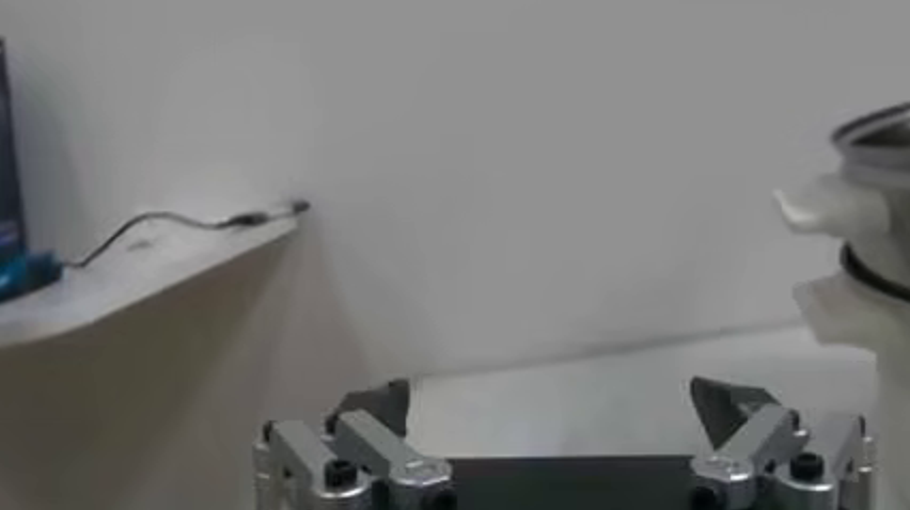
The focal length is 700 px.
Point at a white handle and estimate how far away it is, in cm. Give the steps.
Location: (838, 210)
Edges: (778, 206), (887, 206)
Size in the image = 887 - 778 = 109 px
Physical size: about 5.2 cm
Distance = focal length * physical size / size in the image = 700 * 5.2 / 109 = 33.4 cm
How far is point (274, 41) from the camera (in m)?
0.732
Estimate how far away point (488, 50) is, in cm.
69.9
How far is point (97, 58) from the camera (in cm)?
76.6
